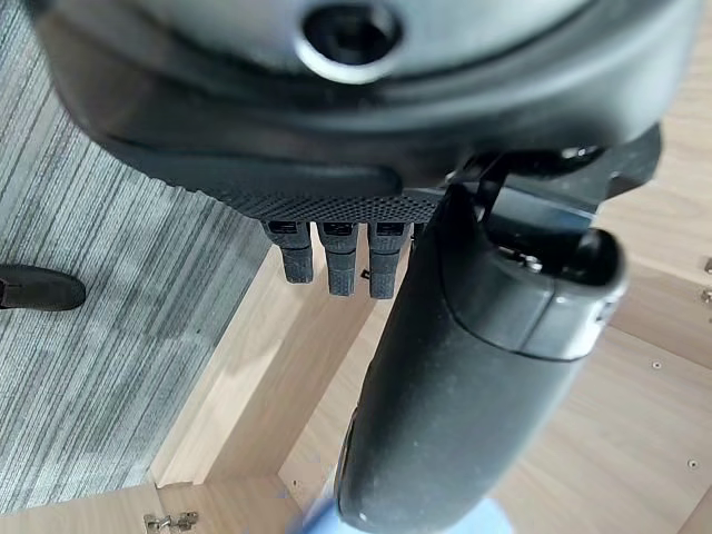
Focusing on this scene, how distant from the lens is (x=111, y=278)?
588 mm

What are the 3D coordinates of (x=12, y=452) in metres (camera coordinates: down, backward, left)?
(0.302, -0.585, 0.634)

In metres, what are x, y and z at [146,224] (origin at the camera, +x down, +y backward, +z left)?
(-0.098, -0.589, 0.391)

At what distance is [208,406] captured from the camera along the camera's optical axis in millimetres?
731

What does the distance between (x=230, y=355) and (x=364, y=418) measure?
2.350 feet

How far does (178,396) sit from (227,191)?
83.4 centimetres

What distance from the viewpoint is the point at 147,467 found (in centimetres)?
76.8

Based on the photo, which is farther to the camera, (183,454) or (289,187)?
(183,454)

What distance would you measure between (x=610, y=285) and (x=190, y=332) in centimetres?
78.9

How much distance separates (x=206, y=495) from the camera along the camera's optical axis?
75.8cm

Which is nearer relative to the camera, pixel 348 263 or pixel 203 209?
pixel 348 263

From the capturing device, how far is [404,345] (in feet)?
0.222

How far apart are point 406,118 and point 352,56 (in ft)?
0.035

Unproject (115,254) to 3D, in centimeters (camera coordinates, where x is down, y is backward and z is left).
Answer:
(-4.6, -57.8, 43.7)

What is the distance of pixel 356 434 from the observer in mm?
84

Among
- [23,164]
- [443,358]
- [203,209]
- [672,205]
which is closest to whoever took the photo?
[443,358]

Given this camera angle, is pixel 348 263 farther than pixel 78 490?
No

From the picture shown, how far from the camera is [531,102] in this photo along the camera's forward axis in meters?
0.045

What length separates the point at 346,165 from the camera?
58 mm

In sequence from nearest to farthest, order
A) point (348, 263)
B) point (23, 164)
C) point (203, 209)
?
point (348, 263)
point (23, 164)
point (203, 209)

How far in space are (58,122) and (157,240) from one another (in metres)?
0.211

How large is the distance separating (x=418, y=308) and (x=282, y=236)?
0.317 feet

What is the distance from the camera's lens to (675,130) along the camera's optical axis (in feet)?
1.099
